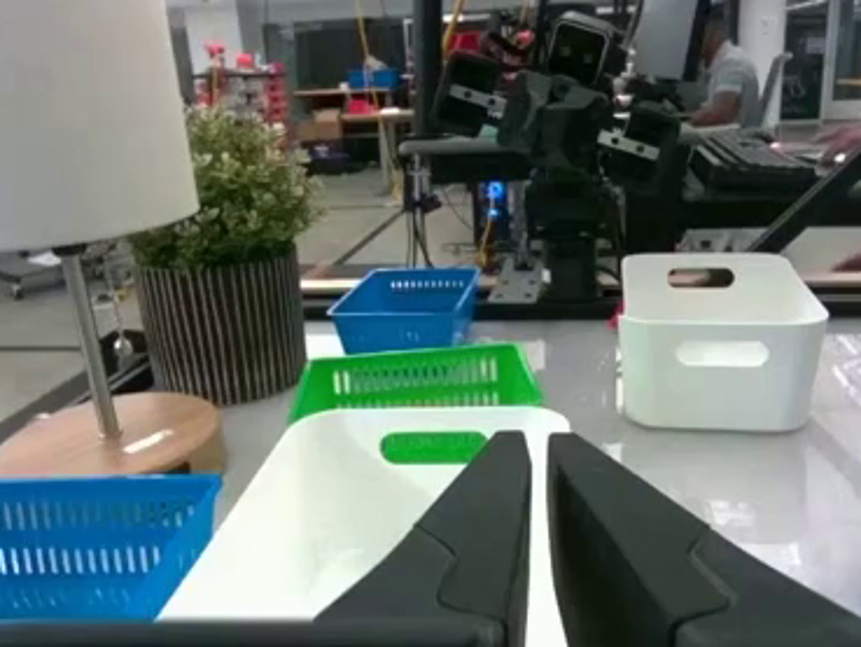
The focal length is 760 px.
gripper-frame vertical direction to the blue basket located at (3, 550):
down
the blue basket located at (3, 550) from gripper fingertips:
402mm
